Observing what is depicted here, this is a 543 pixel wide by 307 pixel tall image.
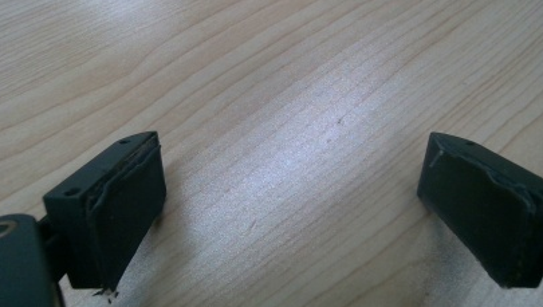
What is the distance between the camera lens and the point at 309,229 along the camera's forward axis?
3.90 inches

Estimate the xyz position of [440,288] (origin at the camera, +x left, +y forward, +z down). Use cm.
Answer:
(-5.4, 9.2, 4.3)

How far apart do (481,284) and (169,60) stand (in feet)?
0.466

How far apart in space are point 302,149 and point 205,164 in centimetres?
3.6

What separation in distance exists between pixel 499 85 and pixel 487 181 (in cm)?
8.4

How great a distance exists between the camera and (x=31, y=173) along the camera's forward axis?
0.105 meters

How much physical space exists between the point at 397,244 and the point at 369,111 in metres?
0.051

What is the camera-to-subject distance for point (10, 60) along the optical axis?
0.406 ft

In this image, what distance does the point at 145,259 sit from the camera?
0.095 m

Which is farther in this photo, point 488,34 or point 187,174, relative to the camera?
point 488,34

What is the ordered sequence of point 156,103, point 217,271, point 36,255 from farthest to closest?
point 156,103
point 217,271
point 36,255

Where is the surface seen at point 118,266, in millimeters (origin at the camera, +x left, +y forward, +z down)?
(36, 68, 26)

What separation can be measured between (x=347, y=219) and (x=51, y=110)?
121 millimetres

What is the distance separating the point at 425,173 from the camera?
0.290 ft

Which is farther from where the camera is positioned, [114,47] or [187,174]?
[114,47]

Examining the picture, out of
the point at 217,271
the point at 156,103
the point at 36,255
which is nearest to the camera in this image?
the point at 36,255

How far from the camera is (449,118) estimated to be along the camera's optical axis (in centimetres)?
11.6

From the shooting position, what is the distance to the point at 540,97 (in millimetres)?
120

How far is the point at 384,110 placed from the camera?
0.117 m

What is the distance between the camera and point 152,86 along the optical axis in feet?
0.393

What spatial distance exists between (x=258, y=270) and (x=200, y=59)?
8.8 centimetres

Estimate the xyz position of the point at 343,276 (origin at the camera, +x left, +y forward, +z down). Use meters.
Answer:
(-0.023, 0.093, 0.040)
